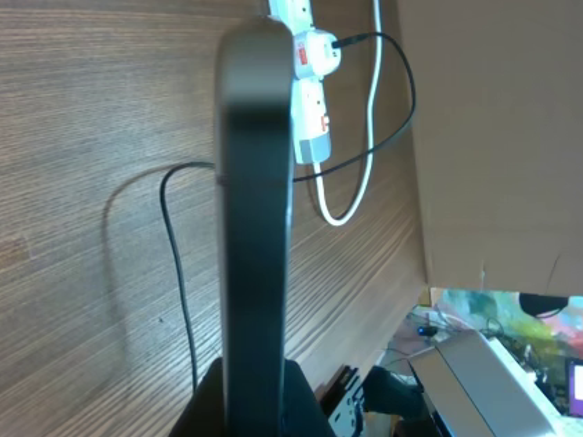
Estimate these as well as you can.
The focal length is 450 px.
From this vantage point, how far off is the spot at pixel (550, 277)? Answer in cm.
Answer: 84.3 cm
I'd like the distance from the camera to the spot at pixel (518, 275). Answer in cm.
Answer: 87.0 cm
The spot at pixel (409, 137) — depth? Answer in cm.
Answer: 86.9 cm
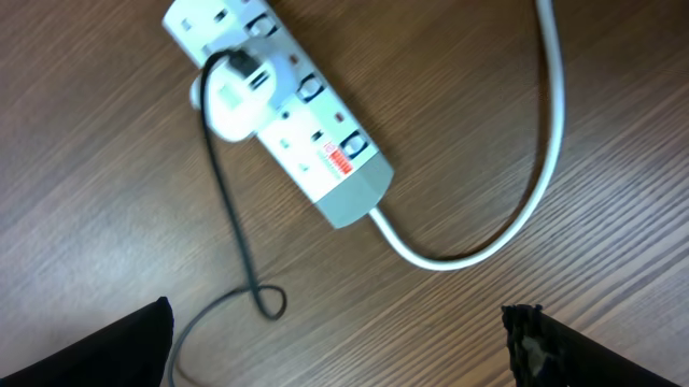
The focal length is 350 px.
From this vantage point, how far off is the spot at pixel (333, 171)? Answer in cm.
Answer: 27.4 cm
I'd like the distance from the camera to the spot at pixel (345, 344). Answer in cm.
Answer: 33.2 cm
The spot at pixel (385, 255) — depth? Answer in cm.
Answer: 31.5 cm
